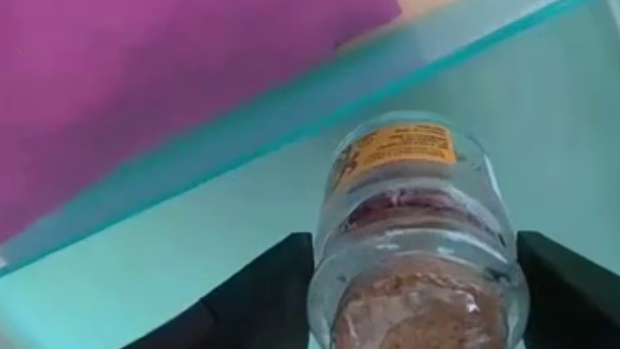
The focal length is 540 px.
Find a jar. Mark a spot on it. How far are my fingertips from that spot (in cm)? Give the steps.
Where the fingertips would meet: pixel (415, 252), depth ≈ 10.9 cm
Jar: pixel (416, 296), depth ≈ 7.8 cm
Forward = object depth - fingertip depth = 7.8 - 10.9 = -3.1 cm
Right of the fingertips ≈ -0.3 cm
Down from the fingertips ≈ 0.1 cm
Distance = √(forward² + right² + down²) = √((-3.1)² + (-0.3)² + 0.1²) = 3.1 cm
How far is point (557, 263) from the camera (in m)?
0.089
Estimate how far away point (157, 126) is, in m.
0.125
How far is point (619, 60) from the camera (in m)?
0.150
